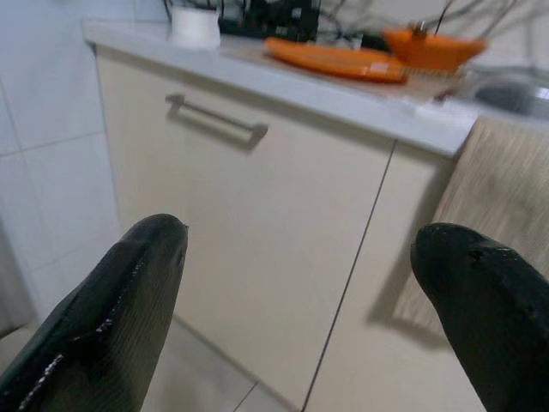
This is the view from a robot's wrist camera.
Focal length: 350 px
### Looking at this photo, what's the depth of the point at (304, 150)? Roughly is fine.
49 cm

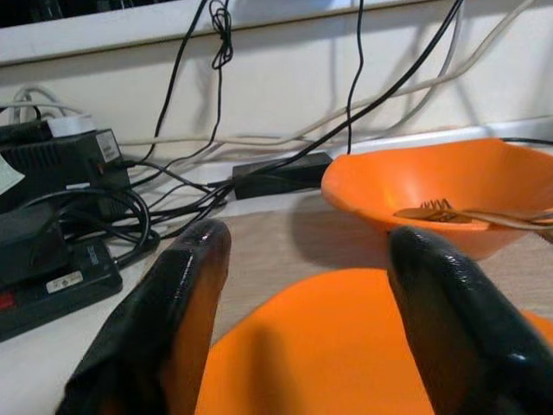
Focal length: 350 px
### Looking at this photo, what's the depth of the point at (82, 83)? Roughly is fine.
46 cm

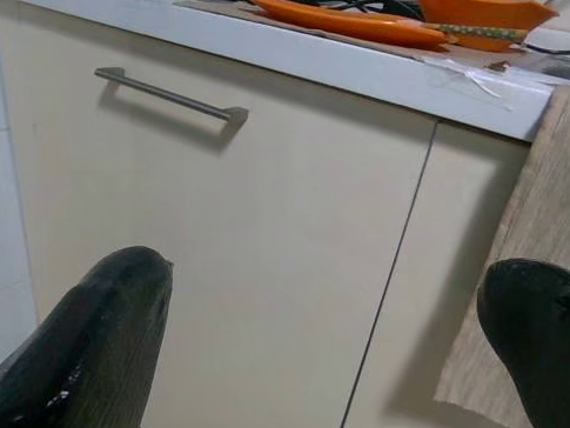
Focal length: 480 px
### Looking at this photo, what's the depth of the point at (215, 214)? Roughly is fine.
55 cm

